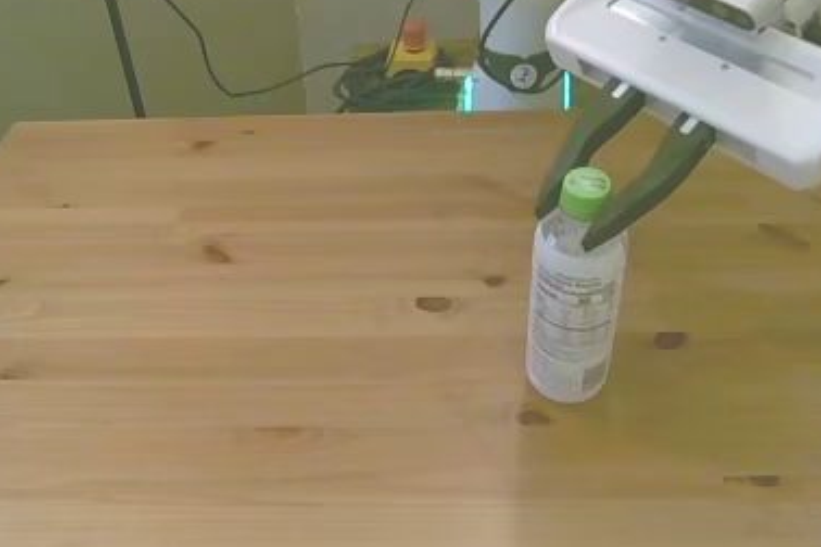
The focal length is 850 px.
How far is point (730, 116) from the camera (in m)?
0.487
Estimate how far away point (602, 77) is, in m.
0.571
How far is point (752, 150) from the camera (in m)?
0.501
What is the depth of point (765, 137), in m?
0.473
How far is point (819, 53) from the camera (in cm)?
48.5
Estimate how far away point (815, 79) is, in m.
0.481
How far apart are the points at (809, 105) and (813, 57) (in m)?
0.032
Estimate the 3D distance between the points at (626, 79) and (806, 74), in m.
0.102
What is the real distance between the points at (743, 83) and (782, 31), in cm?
4.4
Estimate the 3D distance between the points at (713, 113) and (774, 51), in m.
0.053
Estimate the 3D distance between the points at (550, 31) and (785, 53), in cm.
14.7
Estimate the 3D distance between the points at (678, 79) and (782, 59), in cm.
5.8
